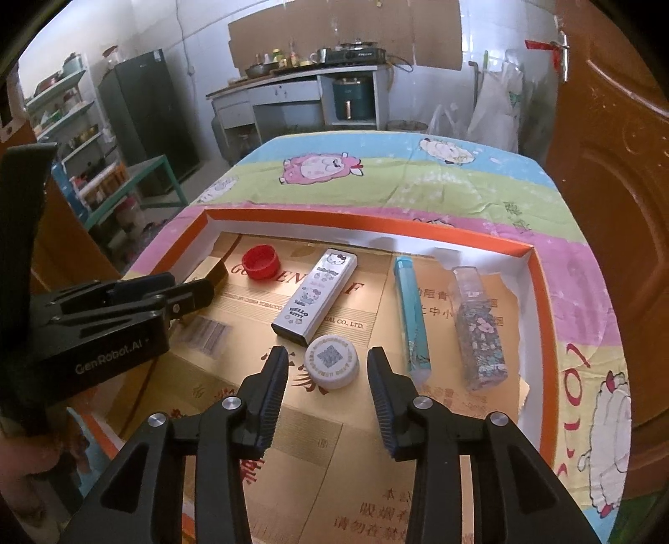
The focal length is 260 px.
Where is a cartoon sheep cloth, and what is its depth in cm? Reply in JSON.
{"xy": [310, 168], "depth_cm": 33.5}
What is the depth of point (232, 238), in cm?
24.8
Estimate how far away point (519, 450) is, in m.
0.05
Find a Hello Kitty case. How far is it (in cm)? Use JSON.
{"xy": [296, 324], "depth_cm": 15.5}
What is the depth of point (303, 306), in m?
0.16
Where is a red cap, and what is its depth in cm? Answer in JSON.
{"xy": [261, 259], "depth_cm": 21.3}
